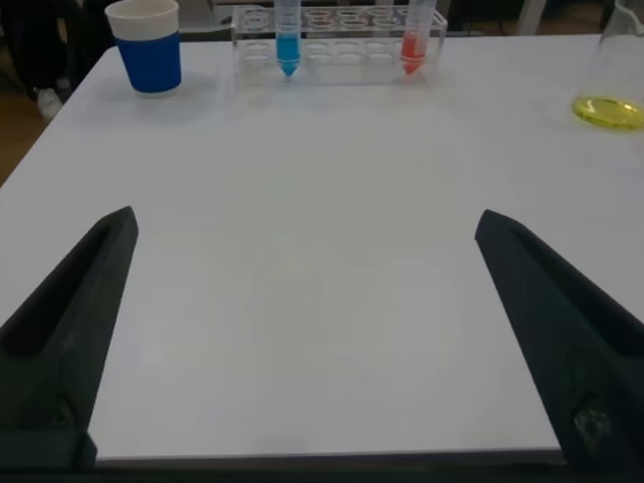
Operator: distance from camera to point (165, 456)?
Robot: 207 mm
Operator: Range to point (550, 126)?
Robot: 472 mm
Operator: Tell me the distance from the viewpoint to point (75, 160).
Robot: 384 mm
